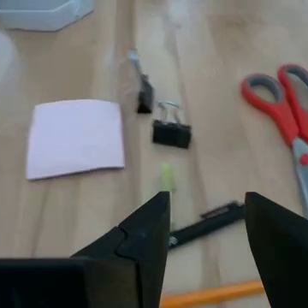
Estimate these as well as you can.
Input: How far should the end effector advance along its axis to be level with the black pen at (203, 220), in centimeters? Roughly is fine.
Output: 7
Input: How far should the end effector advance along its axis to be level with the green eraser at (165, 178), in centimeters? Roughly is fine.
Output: 9
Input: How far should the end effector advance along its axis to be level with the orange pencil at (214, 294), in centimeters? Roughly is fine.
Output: 3
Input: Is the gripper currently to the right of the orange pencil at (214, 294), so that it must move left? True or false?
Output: false
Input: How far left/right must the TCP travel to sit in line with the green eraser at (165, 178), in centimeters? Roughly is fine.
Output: 2 left
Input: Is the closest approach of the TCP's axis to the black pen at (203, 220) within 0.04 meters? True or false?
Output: false
